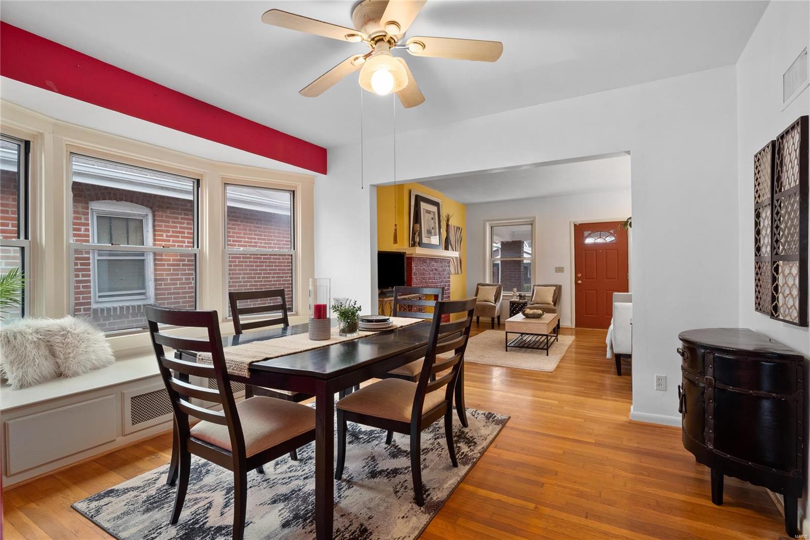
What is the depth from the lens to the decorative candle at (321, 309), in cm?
233.7
